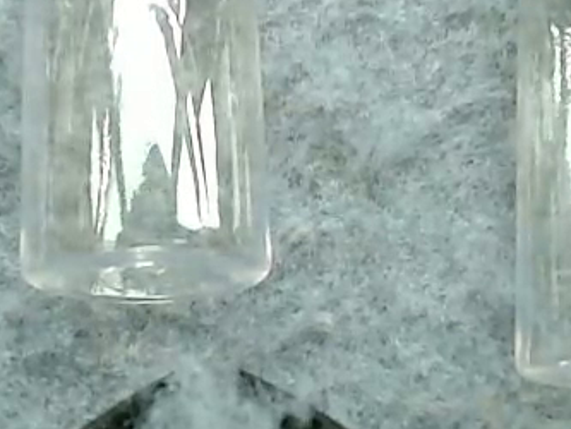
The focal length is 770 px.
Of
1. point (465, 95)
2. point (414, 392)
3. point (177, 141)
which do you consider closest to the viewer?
point (177, 141)

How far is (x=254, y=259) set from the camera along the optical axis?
0.476 feet

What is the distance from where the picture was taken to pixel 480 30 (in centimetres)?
17.6

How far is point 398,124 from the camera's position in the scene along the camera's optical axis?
166mm

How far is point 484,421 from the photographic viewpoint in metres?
0.150

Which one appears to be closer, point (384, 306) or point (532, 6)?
point (384, 306)

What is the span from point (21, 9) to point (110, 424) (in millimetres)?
92

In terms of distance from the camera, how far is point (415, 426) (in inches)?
5.83

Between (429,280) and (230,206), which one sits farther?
(429,280)

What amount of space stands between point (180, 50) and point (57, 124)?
25 millimetres

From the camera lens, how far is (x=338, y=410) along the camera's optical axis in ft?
0.483

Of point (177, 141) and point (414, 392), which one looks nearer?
point (177, 141)

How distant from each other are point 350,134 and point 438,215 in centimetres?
2.4

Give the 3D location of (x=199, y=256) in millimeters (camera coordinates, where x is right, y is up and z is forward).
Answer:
(-14, -7, 128)

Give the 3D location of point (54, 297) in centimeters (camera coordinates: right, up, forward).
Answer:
(-4.4, -1.6, 14.5)

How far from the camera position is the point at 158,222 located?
125 millimetres

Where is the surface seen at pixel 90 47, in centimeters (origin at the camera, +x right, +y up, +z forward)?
(-3.3, 2.8, 13.3)

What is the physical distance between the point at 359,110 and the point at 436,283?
4.0cm

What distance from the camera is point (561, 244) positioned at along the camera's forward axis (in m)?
0.149

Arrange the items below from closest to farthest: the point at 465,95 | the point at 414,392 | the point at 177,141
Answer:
the point at 177,141
the point at 414,392
the point at 465,95

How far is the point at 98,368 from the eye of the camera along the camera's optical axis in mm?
143

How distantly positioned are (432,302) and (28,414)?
0.081 m

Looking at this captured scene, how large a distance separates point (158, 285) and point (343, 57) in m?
0.064
